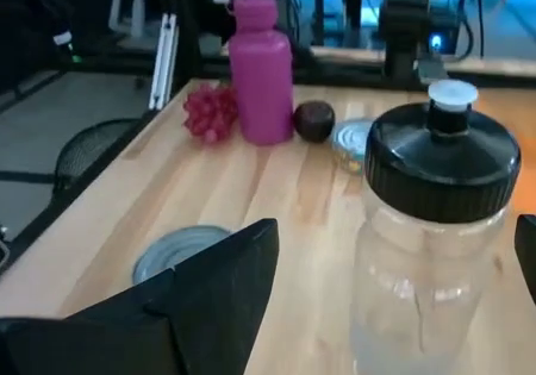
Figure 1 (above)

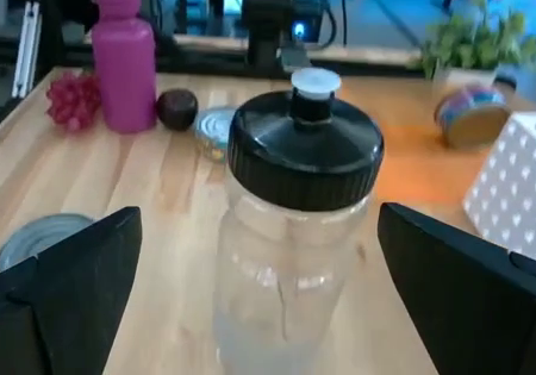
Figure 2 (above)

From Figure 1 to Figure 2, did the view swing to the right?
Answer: yes
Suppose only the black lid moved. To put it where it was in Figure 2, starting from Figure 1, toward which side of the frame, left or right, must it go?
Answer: left
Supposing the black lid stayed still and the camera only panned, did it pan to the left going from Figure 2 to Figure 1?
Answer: yes
